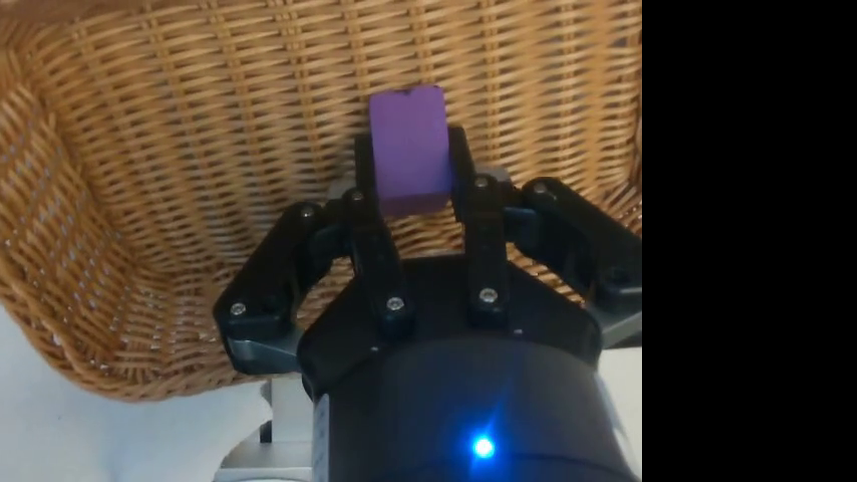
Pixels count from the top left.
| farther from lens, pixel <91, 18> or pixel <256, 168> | pixel <256, 168> |
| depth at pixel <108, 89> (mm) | 245 |
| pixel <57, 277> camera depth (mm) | 261 |
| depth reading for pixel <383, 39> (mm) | 236 |
